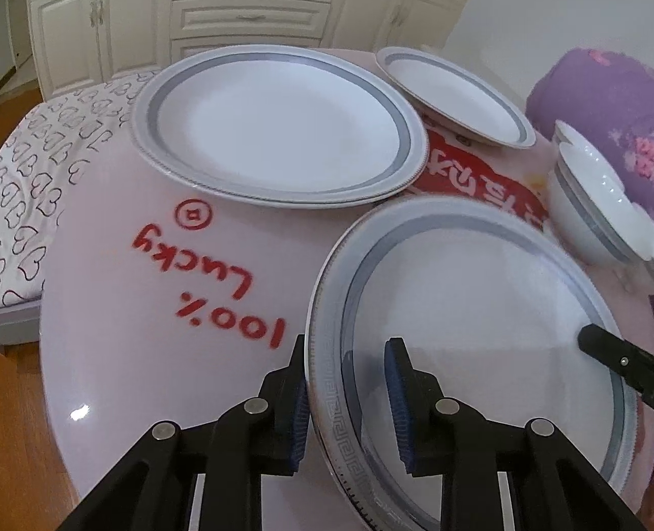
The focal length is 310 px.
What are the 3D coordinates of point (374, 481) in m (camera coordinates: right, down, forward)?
(0.014, 0.068, 0.084)

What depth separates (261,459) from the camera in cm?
6.6

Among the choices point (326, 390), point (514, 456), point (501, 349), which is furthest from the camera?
point (501, 349)

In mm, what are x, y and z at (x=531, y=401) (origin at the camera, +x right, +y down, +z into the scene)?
(99, 68, 123)

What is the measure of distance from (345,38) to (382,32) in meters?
0.185

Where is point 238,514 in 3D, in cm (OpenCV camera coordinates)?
(-1.7, 4.7, 4.5)

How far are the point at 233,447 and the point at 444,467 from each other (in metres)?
0.050

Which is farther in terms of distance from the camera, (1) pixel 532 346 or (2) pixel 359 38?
(2) pixel 359 38

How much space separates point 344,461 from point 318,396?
0.075ft

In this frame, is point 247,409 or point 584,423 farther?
point 584,423

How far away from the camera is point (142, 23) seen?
0.926m

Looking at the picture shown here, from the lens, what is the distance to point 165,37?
1.025m

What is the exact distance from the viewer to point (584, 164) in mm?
235

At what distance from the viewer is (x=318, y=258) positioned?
16.4 cm

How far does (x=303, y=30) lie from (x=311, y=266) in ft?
4.791

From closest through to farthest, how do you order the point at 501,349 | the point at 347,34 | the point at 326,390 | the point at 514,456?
the point at 514,456, the point at 326,390, the point at 501,349, the point at 347,34

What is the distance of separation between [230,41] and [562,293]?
1.534 meters

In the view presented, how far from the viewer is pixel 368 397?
10.8cm

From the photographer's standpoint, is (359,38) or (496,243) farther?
(359,38)

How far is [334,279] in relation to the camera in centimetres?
12.2

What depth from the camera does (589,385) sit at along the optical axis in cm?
12.7

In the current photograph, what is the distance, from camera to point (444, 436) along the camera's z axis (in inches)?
2.61

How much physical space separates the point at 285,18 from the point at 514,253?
1.454m
